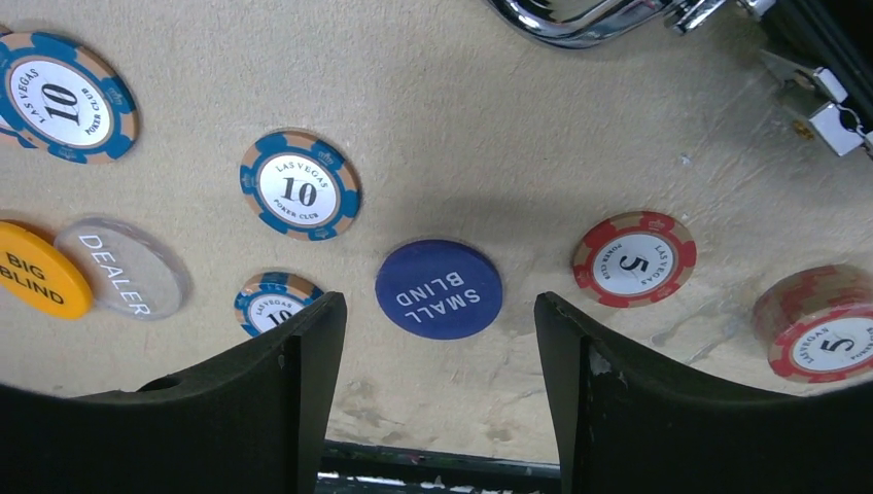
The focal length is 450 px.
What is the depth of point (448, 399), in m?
0.212
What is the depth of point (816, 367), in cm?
15.2
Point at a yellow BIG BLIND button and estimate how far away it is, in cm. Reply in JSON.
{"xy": [40, 277], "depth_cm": 17.8}
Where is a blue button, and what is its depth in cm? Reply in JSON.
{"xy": [438, 278], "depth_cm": 16.2}
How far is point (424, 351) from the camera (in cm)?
19.3
